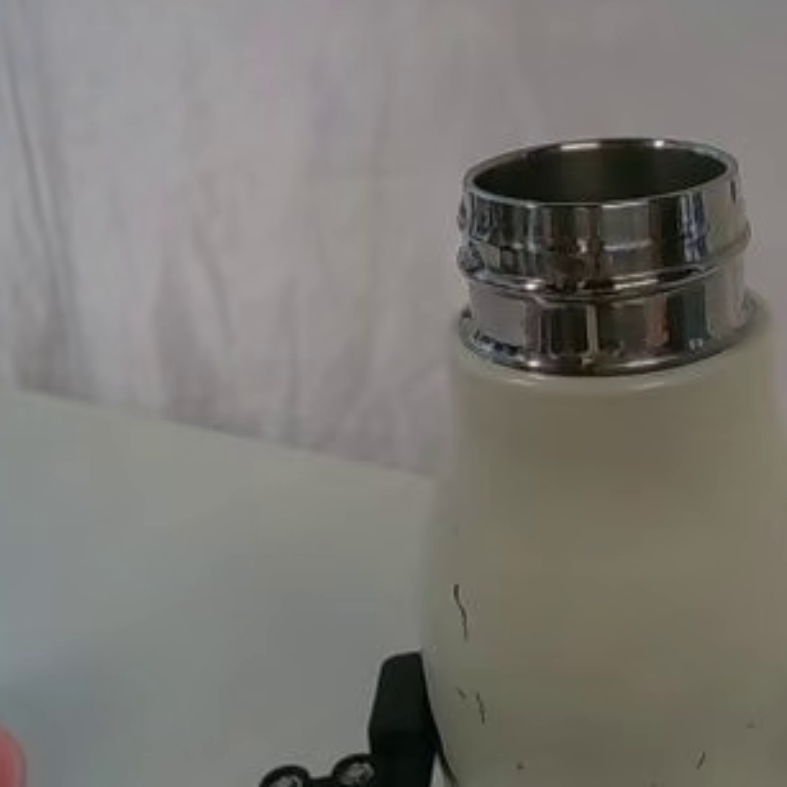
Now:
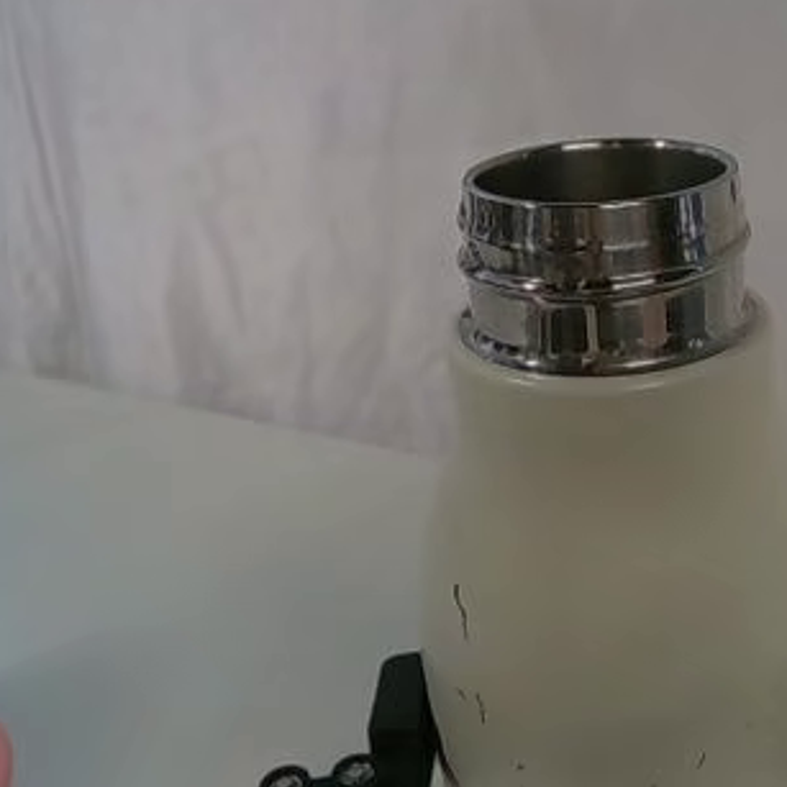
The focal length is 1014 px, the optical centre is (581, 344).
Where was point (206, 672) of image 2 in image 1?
[199, 684]
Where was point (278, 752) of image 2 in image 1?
[271, 761]
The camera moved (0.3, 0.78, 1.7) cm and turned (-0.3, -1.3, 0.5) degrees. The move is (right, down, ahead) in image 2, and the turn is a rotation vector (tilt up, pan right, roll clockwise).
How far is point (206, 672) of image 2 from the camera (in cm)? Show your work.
Match in image 1: (199, 684)
Lens distortion: small
Corrected for the turn = (199, 684) rotated by (0.3, 1.3, -0.5) degrees = (229, 679)
Shift in x = 229 - 206 = 23 px
Pixels from centre = 229 - 581 = -352 px
Depth = (focal length * move right - pixels from centre * move ahead) / shift = (1014 * 0.3 - (-352) * 1.7) / 23 = (304.2 - (-598.4)) / 23 = 902.6 / 23 = 39.2 cm
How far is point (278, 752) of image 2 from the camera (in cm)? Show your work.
Match in image 1: (271, 761)
Lens distortion: small
Corrected for the turn = (271, 761) rotated by (0.3, 1.3, -0.5) degrees = (300, 755)
Shift in x = 300 - 278 = 22 px
Pixels from centre = 300 - 581 = -281 px
Depth = (focal length * move right - pixels from centre * move ahead) / shift = (1014 * 0.3 - (-281) * 1.7) / 22 = (304.2 - (-477.7)) / 22 = 781.9 / 22 = 35.5 cm
